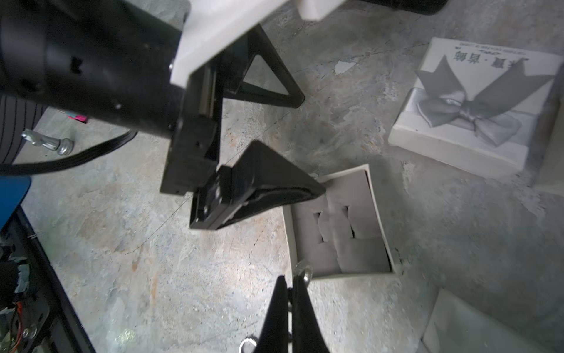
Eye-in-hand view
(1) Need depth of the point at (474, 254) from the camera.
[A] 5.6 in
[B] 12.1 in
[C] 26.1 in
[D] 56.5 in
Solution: A
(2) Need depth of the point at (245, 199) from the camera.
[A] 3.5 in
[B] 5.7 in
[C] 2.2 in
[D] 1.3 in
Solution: A
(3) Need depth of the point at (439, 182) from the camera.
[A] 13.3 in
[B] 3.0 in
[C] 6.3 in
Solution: C
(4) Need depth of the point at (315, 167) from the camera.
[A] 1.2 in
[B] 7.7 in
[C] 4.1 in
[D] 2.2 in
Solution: B
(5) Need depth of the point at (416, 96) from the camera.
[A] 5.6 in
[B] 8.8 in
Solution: A
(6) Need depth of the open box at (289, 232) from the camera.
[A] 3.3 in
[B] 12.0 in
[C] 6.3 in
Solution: C
